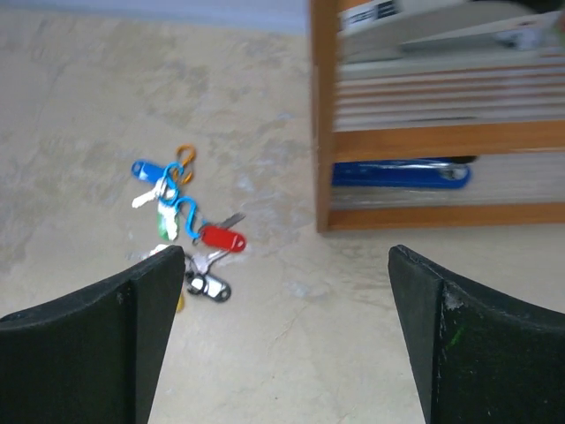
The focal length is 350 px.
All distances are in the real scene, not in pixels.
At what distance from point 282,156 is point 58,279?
0.280 m

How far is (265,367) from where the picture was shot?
323 millimetres

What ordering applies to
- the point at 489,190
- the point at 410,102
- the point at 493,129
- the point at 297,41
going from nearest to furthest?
the point at 493,129, the point at 410,102, the point at 489,190, the point at 297,41

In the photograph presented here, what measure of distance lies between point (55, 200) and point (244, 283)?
0.832ft

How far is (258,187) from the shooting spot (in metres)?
0.394

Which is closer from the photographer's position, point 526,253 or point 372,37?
point 372,37

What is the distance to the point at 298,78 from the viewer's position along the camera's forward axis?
1.478 feet

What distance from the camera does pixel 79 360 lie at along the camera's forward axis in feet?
0.249

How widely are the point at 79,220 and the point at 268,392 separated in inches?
11.14

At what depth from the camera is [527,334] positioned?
63mm

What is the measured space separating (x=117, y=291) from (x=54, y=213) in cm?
38.2

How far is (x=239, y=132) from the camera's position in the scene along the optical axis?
42.5 centimetres

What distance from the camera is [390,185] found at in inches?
14.60

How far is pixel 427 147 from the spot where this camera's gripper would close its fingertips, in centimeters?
12.5

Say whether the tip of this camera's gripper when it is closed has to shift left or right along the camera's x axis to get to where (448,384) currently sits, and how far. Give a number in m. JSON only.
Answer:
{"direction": "right", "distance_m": 0.046}

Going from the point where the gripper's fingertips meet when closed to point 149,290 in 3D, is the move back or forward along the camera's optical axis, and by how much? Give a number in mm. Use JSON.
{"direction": "back", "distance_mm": 37}

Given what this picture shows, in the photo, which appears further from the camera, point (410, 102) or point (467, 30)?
point (410, 102)

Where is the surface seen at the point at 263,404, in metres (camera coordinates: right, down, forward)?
(-0.022, 0.170, 0.311)

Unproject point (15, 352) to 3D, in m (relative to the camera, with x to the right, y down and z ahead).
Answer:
(-0.046, 0.023, 0.058)

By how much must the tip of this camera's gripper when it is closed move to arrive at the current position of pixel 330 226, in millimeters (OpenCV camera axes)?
(43, -6, 194)

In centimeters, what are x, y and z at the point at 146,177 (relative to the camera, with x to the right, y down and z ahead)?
(-16.5, -4.5, 40.1)

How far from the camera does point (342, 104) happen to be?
261mm

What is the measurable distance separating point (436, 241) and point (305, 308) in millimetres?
152

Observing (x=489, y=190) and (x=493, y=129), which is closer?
(x=493, y=129)

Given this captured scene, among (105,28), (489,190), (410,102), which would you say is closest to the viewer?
(410,102)

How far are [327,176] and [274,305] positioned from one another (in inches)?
6.37

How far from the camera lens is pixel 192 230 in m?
0.380
